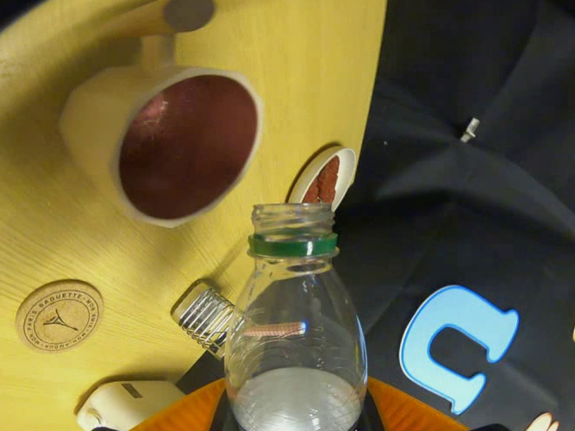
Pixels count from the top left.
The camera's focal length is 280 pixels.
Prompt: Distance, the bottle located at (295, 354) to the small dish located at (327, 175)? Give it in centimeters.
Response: 44.5 centimeters.

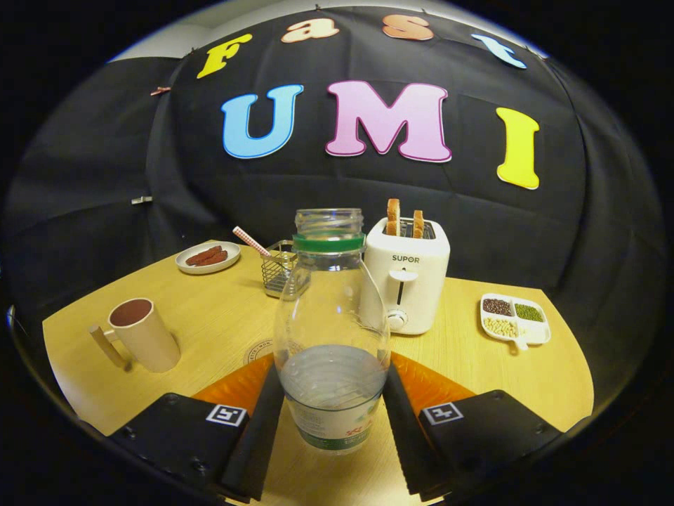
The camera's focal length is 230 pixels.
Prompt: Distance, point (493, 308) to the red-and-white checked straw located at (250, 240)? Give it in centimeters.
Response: 47.6 centimeters.

